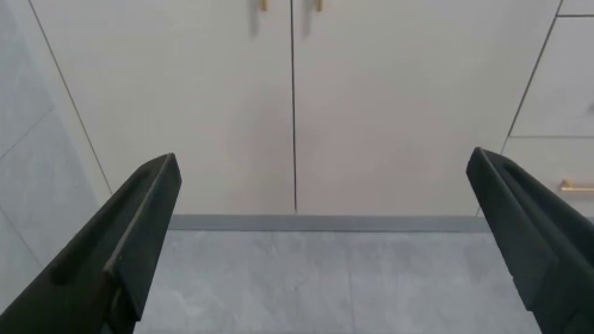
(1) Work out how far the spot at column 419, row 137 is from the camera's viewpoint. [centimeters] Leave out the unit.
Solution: 74.7
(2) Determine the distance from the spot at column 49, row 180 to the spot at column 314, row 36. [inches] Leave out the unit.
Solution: 20.5
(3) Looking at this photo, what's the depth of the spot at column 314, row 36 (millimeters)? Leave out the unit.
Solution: 618
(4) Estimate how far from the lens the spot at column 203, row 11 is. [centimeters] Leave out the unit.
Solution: 59.1
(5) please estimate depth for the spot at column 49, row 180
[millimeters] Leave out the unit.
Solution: 673
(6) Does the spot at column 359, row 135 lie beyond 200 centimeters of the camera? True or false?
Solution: false
